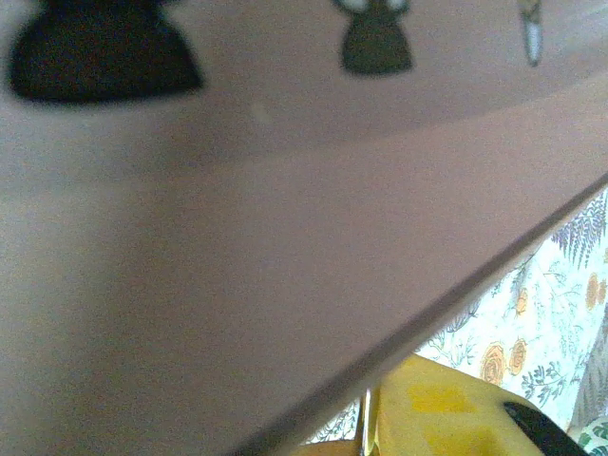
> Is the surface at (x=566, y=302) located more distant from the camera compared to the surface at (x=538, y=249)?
Yes.
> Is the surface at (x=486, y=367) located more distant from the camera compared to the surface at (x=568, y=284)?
No.
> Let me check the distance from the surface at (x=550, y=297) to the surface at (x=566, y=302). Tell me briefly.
My estimate is 0.043 m.
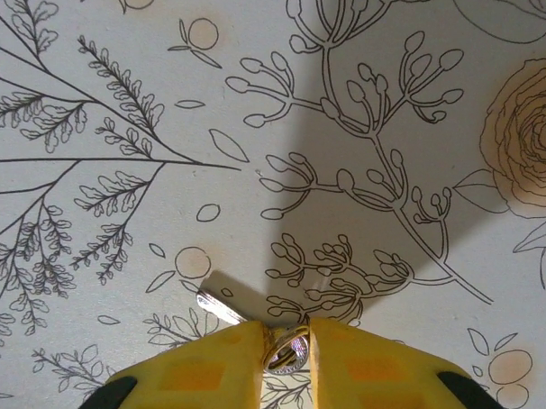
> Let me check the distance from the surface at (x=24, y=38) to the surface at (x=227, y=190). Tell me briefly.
My estimate is 0.057 m.
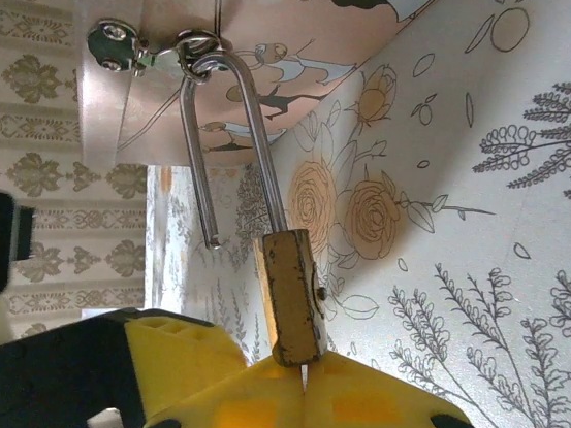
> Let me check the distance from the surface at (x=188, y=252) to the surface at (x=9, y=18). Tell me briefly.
My estimate is 0.475 m.
